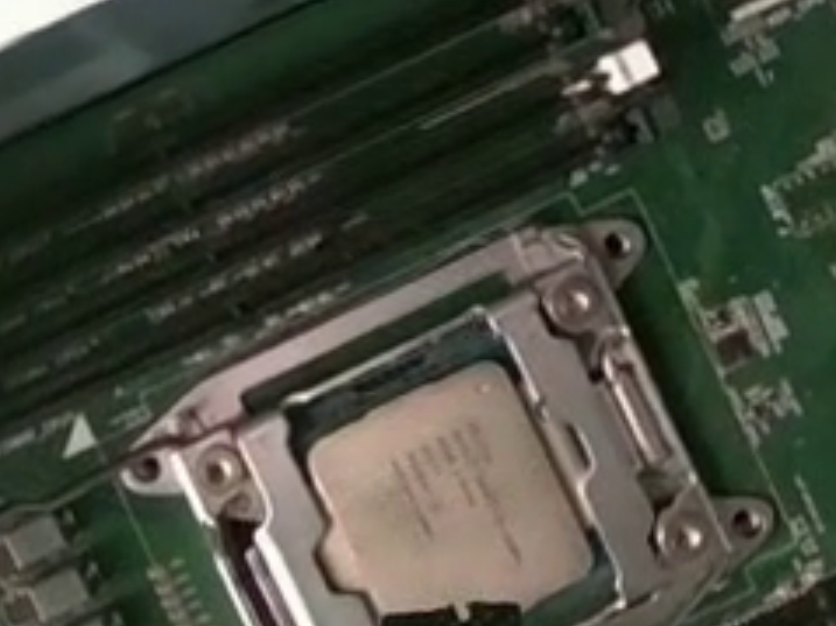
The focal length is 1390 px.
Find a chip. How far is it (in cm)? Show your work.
Location: (445, 501)
Edges: (327, 563), (551, 463)
Apparent size = sqrt((551 - 327)**2 + (563 - 463)**2) = 245 px
True size ~ 4.3 cm
Depth = focal length * true size / apparent size = 1390 * 4.3 / 245 = 24.4 cm
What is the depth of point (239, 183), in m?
0.248
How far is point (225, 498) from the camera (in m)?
0.244
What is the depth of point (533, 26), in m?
0.249
